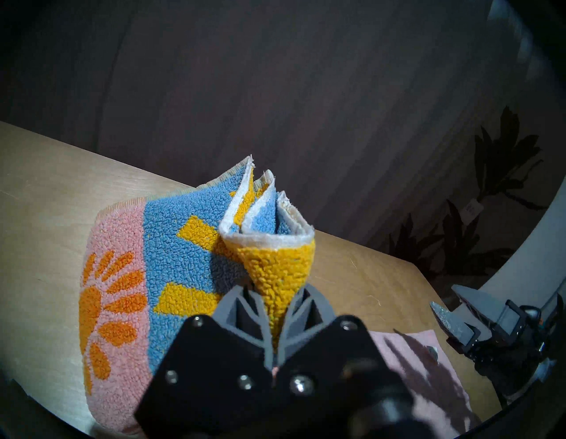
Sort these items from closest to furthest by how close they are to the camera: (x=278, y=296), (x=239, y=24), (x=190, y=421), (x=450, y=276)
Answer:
(x=190, y=421)
(x=278, y=296)
(x=239, y=24)
(x=450, y=276)

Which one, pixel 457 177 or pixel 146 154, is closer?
pixel 146 154

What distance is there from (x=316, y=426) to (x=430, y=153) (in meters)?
1.29

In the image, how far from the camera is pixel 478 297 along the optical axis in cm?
19.2

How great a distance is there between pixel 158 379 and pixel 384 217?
1327mm

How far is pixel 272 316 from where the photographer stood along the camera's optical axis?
0.10 meters

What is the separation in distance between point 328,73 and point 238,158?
478 mm

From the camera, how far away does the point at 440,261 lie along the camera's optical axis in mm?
1048

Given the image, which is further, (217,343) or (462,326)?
(462,326)

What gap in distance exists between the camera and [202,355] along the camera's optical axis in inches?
2.47

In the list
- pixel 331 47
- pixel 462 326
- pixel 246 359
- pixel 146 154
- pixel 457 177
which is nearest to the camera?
pixel 246 359

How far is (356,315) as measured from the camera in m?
0.32

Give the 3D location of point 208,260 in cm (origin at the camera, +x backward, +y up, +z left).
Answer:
(-13.7, -2.7, 4.5)

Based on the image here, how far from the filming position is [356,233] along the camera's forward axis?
1.25m

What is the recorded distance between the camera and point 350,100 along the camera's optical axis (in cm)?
81.5

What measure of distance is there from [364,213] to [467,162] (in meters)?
0.69

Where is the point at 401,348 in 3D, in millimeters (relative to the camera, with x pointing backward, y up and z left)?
(-298, -202, -189)

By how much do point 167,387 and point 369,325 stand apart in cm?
34.0

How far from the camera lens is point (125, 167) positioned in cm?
31.5

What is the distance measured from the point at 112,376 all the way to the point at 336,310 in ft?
0.93

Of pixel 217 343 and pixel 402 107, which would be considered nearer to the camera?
pixel 217 343

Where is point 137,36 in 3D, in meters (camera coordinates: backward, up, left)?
(-0.565, 0.603, 0.468)

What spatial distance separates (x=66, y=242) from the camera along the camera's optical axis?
177mm
